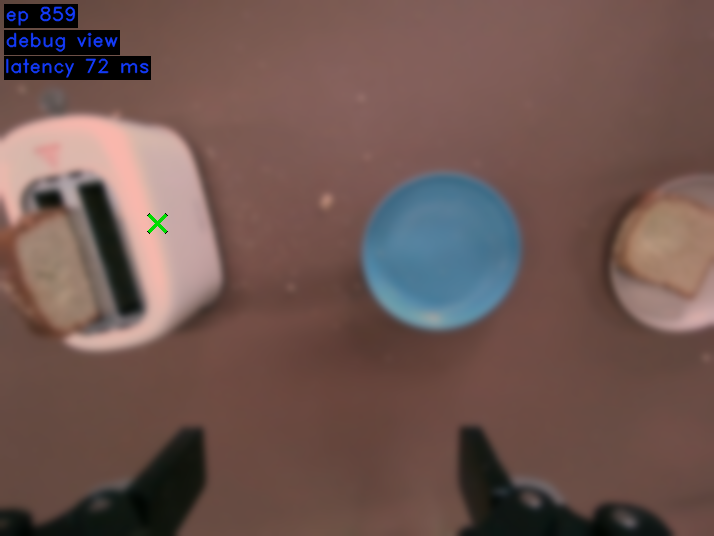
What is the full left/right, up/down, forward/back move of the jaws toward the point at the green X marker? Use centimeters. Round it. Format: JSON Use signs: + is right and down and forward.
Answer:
{"right_cm": -18, "down_cm": -9, "forward_cm": 25}
